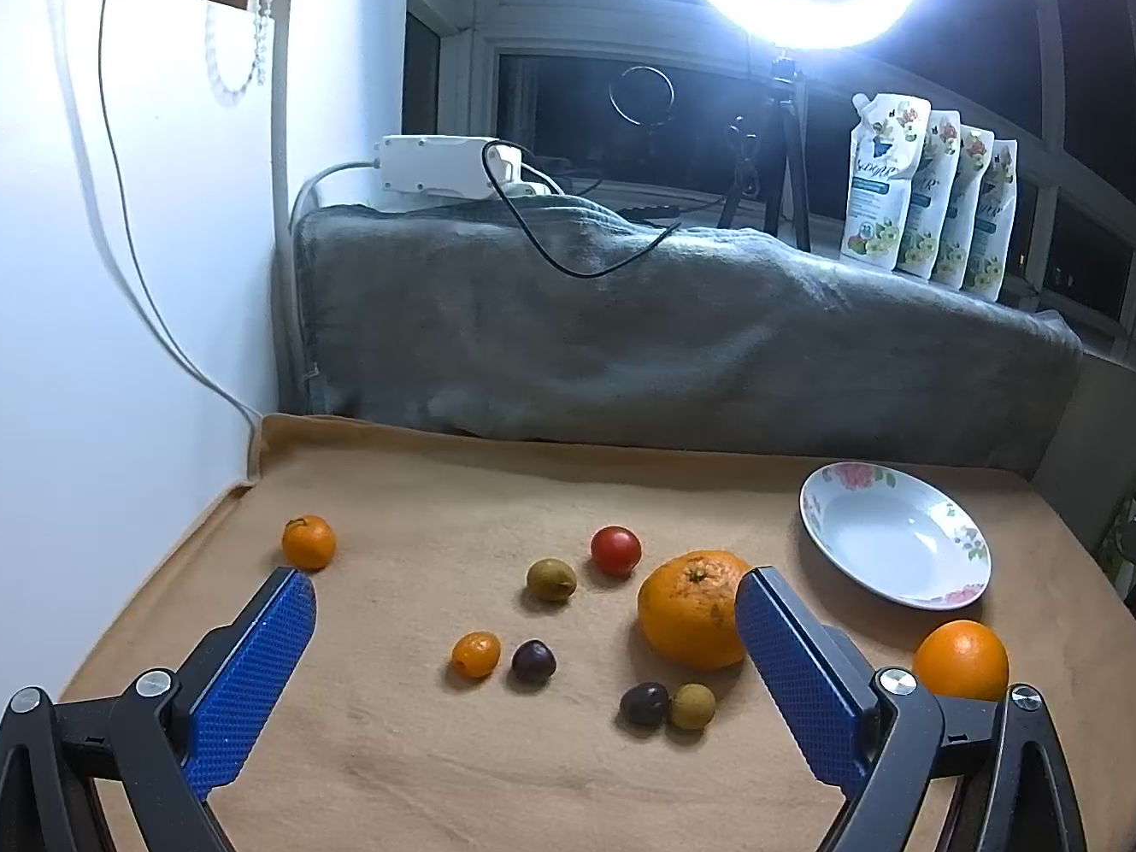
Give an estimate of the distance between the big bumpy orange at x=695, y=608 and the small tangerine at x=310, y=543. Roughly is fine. approx. 9 inches
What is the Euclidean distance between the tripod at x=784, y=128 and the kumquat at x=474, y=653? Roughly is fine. approx. 20 inches
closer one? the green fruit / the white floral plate the green fruit
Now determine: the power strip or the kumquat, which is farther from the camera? the power strip
